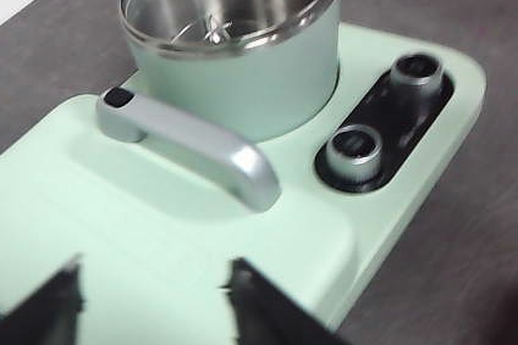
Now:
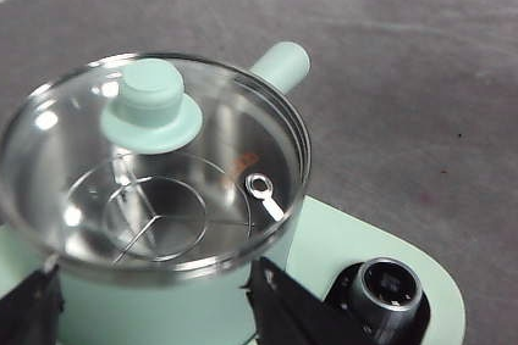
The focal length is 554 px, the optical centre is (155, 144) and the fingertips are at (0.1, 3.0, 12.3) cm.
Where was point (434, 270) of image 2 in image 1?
[462, 59]
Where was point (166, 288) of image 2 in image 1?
[238, 56]
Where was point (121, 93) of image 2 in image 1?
out of view
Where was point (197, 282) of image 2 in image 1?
[256, 50]
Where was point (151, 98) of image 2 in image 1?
out of view
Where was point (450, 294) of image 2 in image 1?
[472, 75]
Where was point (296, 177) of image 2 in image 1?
out of view
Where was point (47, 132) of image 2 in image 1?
out of view
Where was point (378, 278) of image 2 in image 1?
[408, 63]
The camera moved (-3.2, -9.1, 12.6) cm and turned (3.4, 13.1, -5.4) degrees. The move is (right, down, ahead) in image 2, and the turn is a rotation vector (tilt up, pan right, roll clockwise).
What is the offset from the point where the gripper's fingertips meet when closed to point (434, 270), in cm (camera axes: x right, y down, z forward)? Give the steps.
In image 1: (462, 59)
Lens distortion: small
Without the rotation = (462, 59) rotated by (-3.4, -13.1, 5.4) degrees = (316, 119)
Shift in y = 119 - 270 = -151 px
Pixels from centre = 119 - 144 = -25 px
Depth = (focal length * move down - pixels from centre * move ahead) / shift = (554 * (-9.1) - (-25) * 12.6) / (-151) = (-5041.4 - (-315)) / (-151) = -4726.4 / (-151) = 31.3 cm
Right of the camera: about 15.6 cm
Down from the camera: about 7.1 cm
Offset = (right, down, depth) - fingertips = (15.6, 7.1, 31.3) - (0.1, 3.0, 12.3) = (15.5, 4.1, 19.0) cm
Would closing now pinch that exact spot? no
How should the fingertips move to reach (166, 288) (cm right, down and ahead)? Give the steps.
In image 1: (238, 56)
Lens distortion: small
Without the rotation = (238, 56) rotated by (-3.4, -13.1, 5.4) degrees = (117, 92)
Shift in y = 92 - 288 = -196 px
Pixels from centre = 92 - 144 = -52 px
Depth = (focal length * move down - pixels from centre * move ahead) / shift = (554 * (-9.1) - (-52) * 12.6) / (-196) = (-5041.4 - (-655.2)) / (-196) = -4386.2 / (-196) = 22.4 cm
Right of the camera = (x - centre x) * depth / focal length = (166 - 155) * 22.4 / 554 = 0.4 cm
Down from the camera = (y - centre y) * depth / focal length = (288 - 144) * 22.4 / 554 = 5.8 cm
Offset = (right, down, depth) - fingertips = (0.4, 5.8, 22.4) - (0.1, 3.0, 12.3) = (0.3, 2.8, 10.1) cm
Would closing now pinch that exact spot? no
